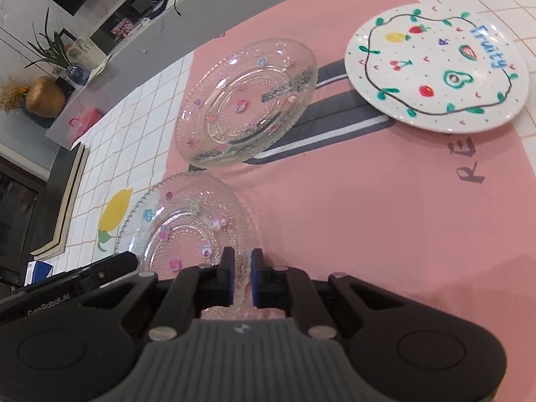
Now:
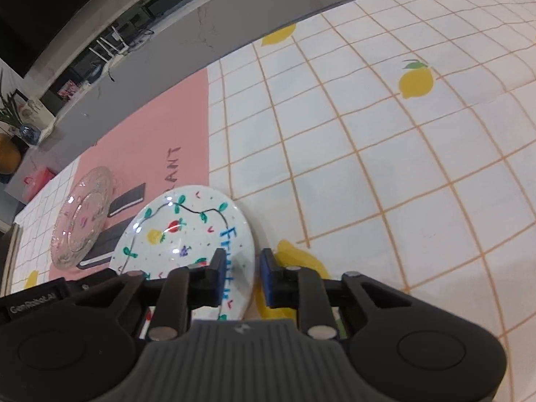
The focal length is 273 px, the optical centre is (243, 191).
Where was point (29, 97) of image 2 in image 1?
[78, 37]
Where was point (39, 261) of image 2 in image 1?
[133, 176]
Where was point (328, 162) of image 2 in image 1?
out of view
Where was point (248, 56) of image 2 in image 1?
out of view
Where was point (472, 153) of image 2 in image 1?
out of view
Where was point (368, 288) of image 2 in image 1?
on the gripper
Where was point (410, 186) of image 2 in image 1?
out of view
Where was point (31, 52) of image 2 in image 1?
out of view
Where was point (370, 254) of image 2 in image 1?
out of view
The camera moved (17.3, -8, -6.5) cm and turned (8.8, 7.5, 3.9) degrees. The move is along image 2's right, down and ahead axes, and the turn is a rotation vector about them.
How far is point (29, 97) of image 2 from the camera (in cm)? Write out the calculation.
In image 1: (78, 37)
Lens distortion: too large to triangulate
Depth by eye ≈ 139.9 cm
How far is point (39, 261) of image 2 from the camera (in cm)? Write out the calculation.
In image 1: (133, 176)
Lens distortion: too large to triangulate
Depth by eye ≈ 35.2 cm
